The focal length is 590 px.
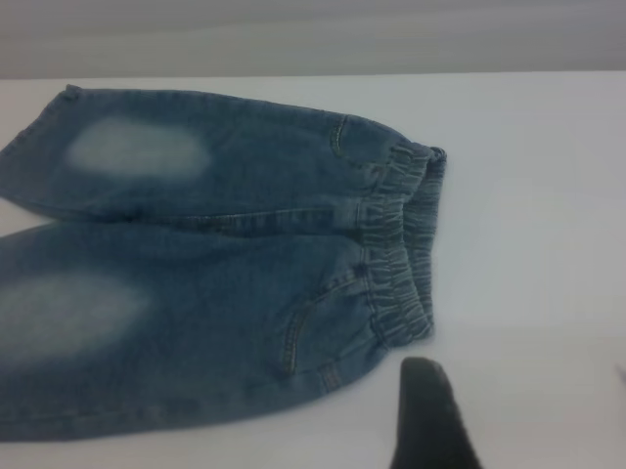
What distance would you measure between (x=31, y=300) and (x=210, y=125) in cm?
26.6

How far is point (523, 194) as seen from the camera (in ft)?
1.945

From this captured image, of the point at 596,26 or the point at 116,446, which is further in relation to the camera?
the point at 596,26

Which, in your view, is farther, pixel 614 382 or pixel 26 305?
pixel 26 305

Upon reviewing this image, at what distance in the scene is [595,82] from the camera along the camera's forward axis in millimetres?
695

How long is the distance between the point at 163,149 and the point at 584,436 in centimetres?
48.6

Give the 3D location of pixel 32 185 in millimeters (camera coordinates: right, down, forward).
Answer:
(-300, -60, 654)

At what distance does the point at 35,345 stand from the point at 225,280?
0.170m

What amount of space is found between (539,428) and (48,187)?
1.737 ft

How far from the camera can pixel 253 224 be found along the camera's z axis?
57.6 centimetres

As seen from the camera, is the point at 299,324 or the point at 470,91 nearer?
the point at 299,324

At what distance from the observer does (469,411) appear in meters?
0.100

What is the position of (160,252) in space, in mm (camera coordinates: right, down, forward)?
(-139, 12, 564)

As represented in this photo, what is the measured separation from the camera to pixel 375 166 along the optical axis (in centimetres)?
60.4

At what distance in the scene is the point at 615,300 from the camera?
0.503 meters

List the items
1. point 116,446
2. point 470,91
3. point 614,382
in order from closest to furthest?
point 614,382
point 116,446
point 470,91

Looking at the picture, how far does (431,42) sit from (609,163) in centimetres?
28.7

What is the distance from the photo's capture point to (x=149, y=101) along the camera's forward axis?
28.32 inches

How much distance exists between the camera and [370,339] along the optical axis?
49.7 centimetres

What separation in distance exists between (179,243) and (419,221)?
0.752ft

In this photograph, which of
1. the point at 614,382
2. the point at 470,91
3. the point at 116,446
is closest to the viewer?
the point at 614,382

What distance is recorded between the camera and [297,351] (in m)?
0.487

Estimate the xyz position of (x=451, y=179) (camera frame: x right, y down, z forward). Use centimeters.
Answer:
(14.9, -6.3, 62.0)
